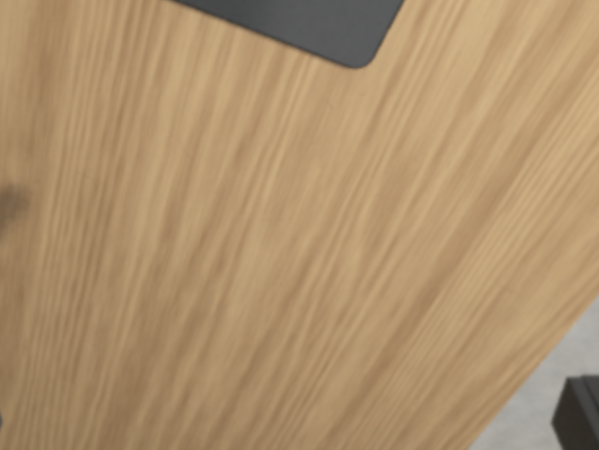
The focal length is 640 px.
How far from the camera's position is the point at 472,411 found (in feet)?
1.78

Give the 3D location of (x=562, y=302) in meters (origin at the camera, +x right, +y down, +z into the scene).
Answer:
(0.183, 0.053, 0.465)

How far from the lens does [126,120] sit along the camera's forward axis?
14.57 inches

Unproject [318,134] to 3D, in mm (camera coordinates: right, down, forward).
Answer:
(11, -54, 377)

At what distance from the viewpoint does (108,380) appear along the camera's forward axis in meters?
0.52

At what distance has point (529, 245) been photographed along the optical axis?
1.419ft

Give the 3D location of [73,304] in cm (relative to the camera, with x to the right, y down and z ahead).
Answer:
(-16.5, 5.7, 46.5)

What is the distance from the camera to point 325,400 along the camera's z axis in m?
0.53

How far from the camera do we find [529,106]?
36.8 centimetres

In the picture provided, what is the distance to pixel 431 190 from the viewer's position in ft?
1.33

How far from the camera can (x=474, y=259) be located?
44.0cm

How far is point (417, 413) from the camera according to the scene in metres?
0.55
